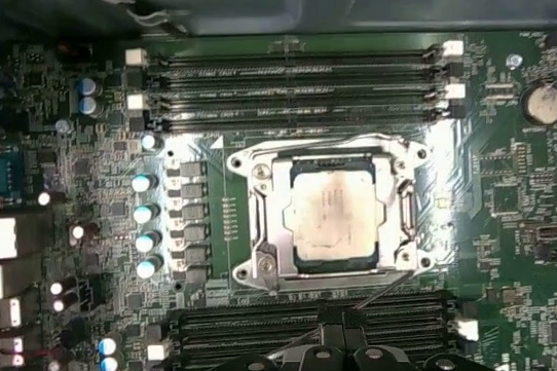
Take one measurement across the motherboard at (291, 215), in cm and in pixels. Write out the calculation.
Actual size ≈ 15.2 cm
Endpoints: (287, 36), (294, 337)
Size in pixels = √((294 - 287)² + (337 - 36)²) = 301 px
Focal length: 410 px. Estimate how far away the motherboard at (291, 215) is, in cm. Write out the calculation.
Depth = focal length × actual size / size in pixels = 410 × 15.2 / 301 = 20.7 cm
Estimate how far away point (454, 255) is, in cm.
21.5
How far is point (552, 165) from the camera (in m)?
0.218
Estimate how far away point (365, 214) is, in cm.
20.3
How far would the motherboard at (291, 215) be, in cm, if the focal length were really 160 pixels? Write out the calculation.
Depth = focal length × actual size / size in pixels = 160 × 15.2 / 301 = 8.1 cm
